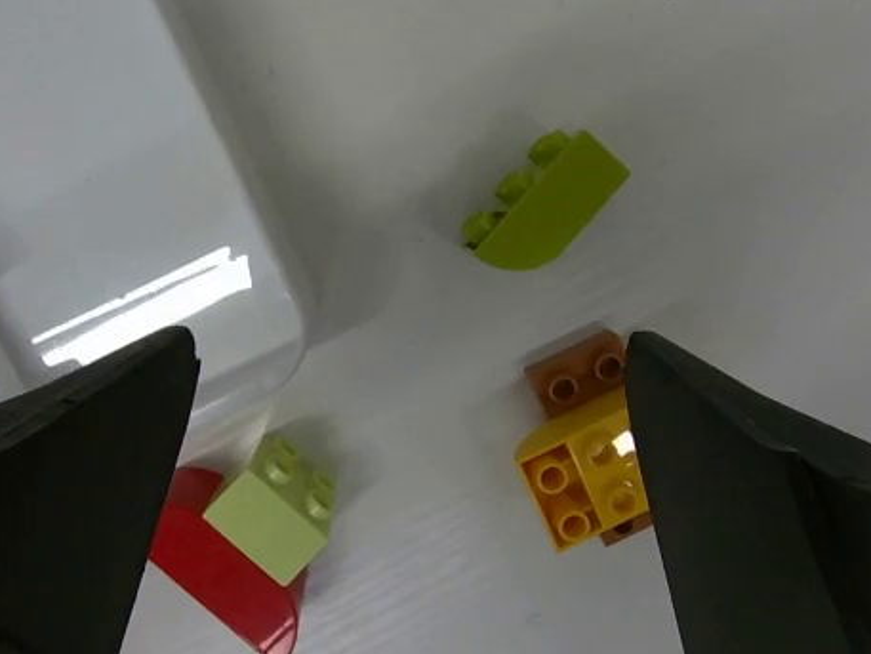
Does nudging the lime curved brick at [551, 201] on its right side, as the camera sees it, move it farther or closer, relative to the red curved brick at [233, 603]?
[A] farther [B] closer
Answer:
B
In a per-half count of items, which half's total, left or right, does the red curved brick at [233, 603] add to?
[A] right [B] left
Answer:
B
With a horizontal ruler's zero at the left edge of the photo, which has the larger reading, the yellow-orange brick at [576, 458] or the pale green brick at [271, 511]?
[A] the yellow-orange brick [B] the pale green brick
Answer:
A
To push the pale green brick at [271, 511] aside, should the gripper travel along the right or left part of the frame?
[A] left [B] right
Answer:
A
